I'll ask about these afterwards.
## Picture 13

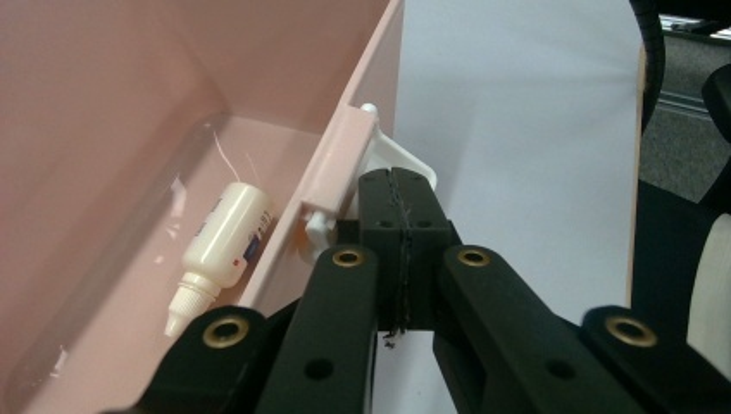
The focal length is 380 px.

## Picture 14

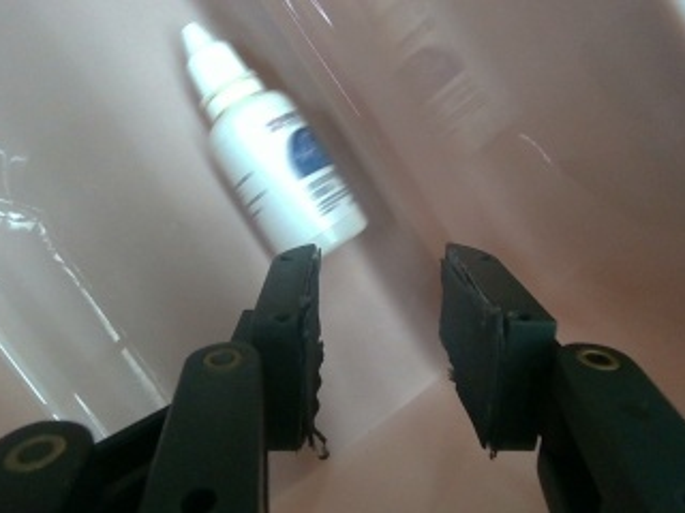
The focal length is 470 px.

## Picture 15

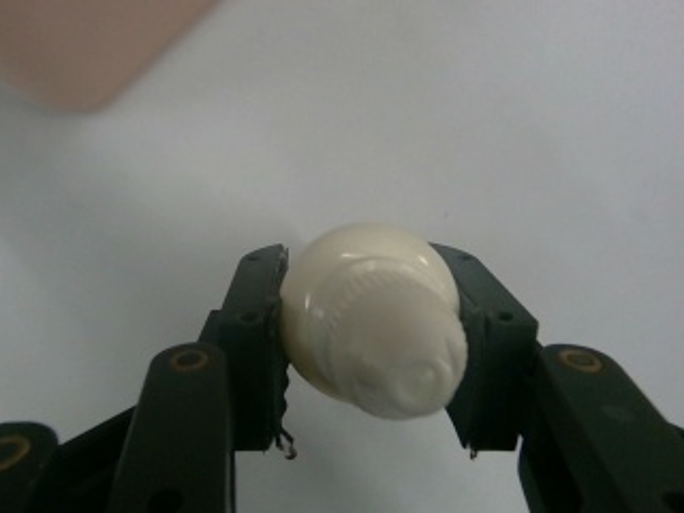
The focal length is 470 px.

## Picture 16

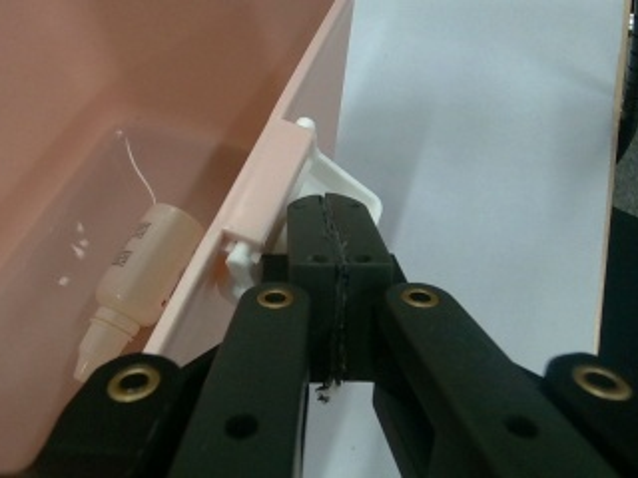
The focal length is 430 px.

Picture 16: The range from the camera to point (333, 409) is 18.8 centimeters.
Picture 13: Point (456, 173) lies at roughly 24.4 centimeters from the camera.
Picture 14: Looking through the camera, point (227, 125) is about 15.7 centimeters away.
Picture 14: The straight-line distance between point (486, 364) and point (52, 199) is 15.2 centimeters.
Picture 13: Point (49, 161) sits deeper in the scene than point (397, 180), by 8.0 centimeters.
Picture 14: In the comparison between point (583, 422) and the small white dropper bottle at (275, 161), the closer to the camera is point (583, 422).
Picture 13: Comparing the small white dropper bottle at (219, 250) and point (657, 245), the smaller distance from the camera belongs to the small white dropper bottle at (219, 250).
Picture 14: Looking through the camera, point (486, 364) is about 8.1 centimeters away.
